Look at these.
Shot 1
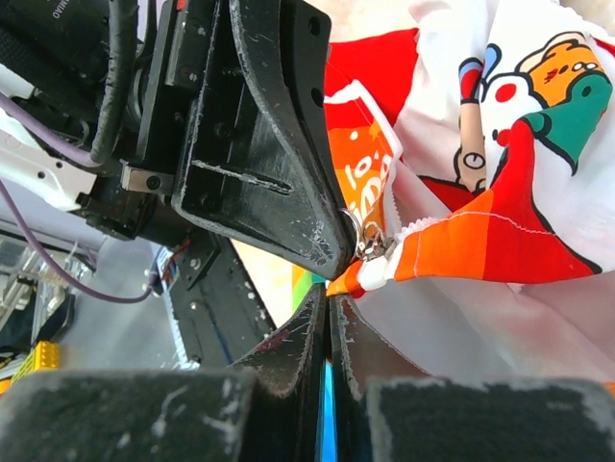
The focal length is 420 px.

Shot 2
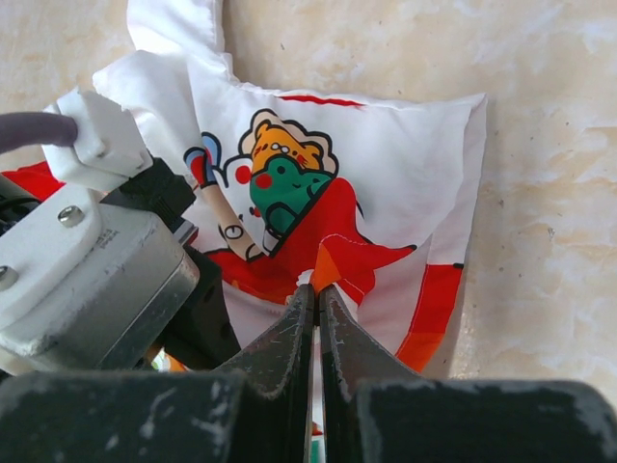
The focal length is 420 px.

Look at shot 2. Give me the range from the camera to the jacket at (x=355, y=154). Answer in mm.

267

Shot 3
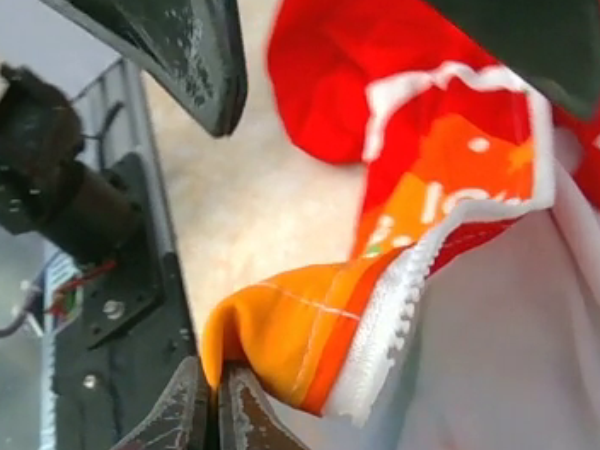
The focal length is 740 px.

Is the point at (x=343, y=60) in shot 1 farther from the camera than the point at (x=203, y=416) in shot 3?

Yes.

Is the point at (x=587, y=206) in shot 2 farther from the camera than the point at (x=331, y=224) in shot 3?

No.

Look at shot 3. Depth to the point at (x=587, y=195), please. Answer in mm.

332

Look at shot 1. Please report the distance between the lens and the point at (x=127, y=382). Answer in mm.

34

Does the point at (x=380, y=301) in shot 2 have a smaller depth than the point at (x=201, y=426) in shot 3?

No.

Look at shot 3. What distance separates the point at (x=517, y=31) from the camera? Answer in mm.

187

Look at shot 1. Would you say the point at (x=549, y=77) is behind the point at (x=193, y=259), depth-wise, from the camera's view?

No.

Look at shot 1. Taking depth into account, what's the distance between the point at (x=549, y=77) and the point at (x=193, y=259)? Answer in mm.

428

